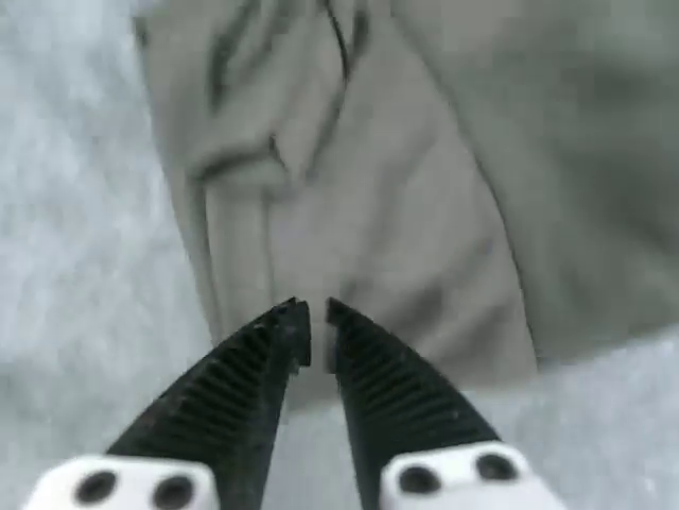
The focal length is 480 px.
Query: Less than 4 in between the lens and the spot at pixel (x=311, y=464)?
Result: Nope.
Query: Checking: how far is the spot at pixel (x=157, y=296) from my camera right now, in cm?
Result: 15.8 cm.
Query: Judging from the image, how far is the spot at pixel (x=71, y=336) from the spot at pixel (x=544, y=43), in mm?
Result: 172 mm.
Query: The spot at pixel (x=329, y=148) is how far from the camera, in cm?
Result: 14.1 cm.
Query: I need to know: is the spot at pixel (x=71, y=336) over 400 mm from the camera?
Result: Nope.
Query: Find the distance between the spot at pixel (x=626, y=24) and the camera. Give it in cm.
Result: 13.5 cm.
